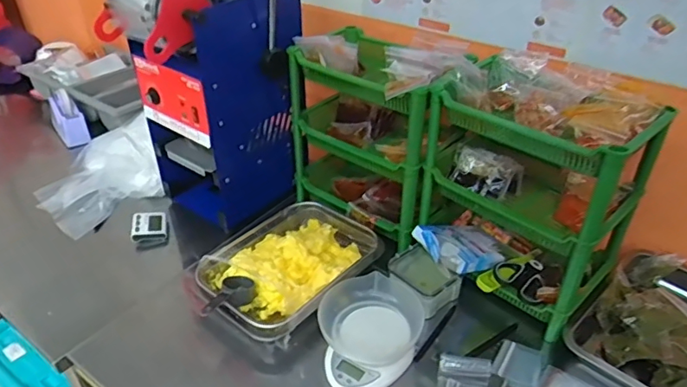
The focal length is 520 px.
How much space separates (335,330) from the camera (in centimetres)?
79.5

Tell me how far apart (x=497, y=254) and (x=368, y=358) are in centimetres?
29.4

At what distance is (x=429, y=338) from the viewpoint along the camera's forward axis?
34.45 inches

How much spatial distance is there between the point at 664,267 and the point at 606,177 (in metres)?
0.337

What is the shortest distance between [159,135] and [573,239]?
0.770 metres

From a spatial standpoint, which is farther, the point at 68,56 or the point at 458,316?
the point at 68,56

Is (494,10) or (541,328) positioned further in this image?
(494,10)

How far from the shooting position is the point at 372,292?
0.836 metres

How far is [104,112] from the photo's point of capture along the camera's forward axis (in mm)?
1335

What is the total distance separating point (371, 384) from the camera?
0.745 meters

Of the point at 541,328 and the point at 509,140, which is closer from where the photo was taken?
the point at 509,140

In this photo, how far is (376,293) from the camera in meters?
0.834

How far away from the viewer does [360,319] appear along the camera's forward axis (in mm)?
816

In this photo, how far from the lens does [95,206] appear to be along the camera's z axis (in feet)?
3.601

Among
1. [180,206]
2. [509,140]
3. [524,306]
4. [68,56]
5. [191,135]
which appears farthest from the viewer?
[68,56]

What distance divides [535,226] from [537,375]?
0.758ft

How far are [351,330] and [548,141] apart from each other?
15.65 inches

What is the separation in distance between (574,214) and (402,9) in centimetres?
52.8

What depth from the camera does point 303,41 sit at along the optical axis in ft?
3.028

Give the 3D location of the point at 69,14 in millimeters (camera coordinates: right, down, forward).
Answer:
(-881, -576, 1672)

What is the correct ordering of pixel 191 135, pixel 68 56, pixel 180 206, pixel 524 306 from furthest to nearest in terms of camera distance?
1. pixel 68 56
2. pixel 180 206
3. pixel 191 135
4. pixel 524 306

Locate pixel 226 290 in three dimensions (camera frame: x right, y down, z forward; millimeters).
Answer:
(-189, 157, 837)

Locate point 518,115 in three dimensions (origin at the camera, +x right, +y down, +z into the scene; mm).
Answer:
(269, -119, 798)
